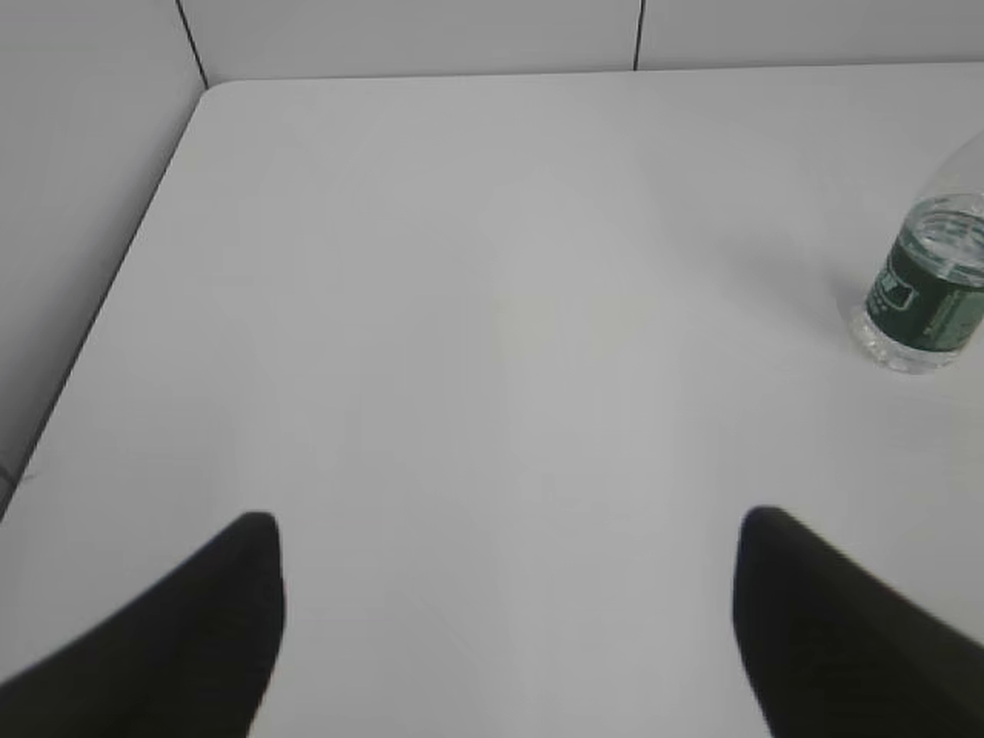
the bottle horizontal side vs hand = Right.
axial distance tip to the bottle = 30.3 cm.
